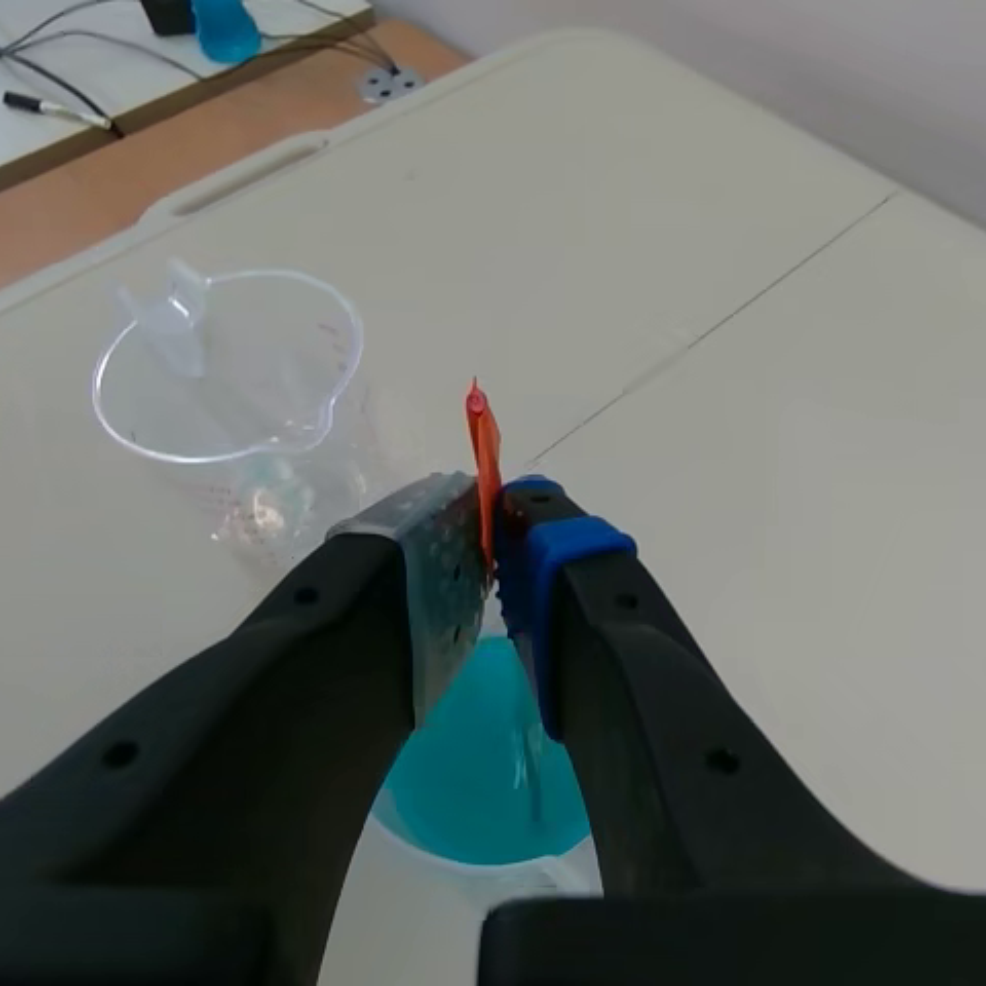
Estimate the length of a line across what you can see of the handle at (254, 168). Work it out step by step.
Actual size ≈ 12.4 cm
Opposite edges: (138, 225), (327, 134)
Size in the image = sqrt((327 - 138)^2 + (225 - 134)^2) = 210 px
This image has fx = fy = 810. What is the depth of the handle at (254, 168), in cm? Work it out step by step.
Depth = focal length * actual size / size in the image = 810 * 12.4 / 210 = 47.8 cm
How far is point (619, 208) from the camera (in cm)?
45.1
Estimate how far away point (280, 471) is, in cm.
27.5
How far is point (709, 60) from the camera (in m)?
0.675
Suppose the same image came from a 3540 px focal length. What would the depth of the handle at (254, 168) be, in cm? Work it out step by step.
Depth = focal length * actual size / size in the image = 3540 * 12.4 / 210 = 209.0 cm
